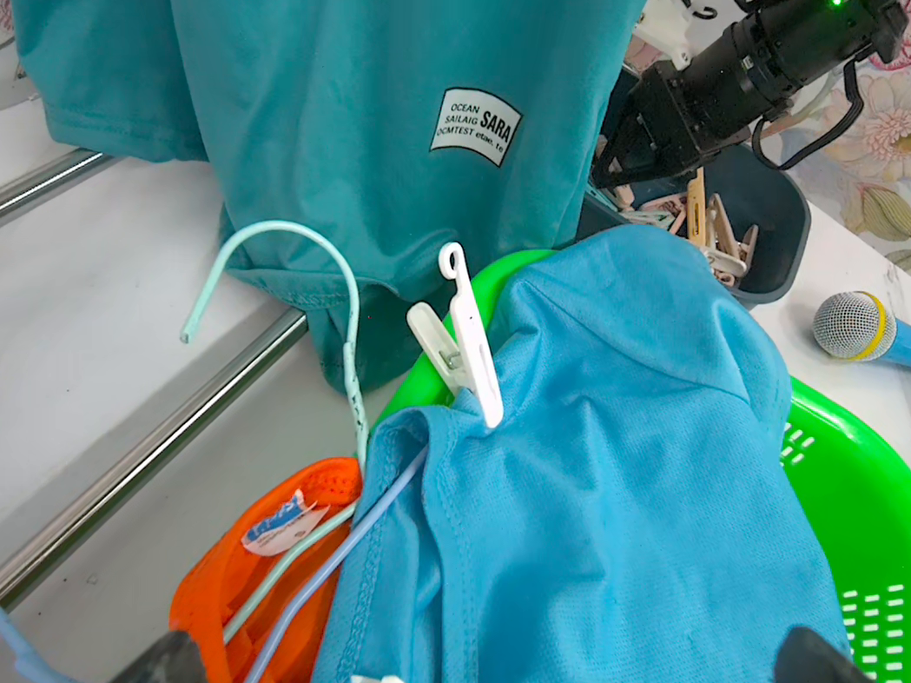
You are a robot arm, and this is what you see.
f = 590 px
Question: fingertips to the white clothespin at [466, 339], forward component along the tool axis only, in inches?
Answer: ~5.7in.

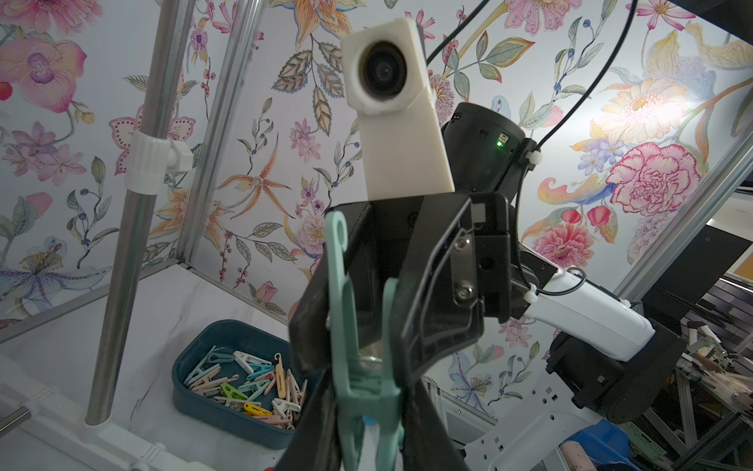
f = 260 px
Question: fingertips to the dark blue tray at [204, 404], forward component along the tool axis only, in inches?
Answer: ~7.2in.

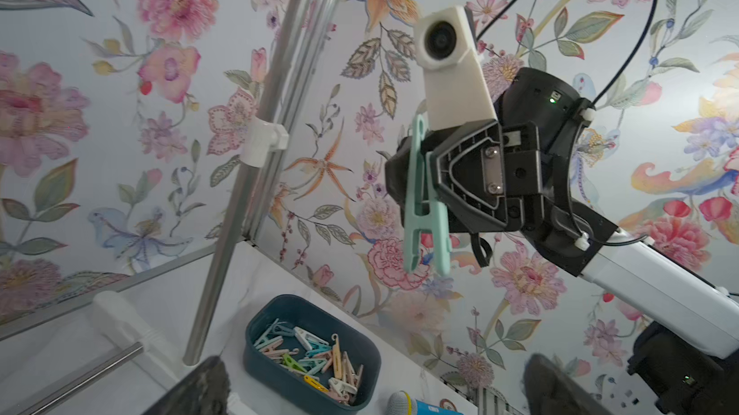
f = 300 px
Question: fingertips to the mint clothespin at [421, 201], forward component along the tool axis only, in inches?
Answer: ~2.8in.

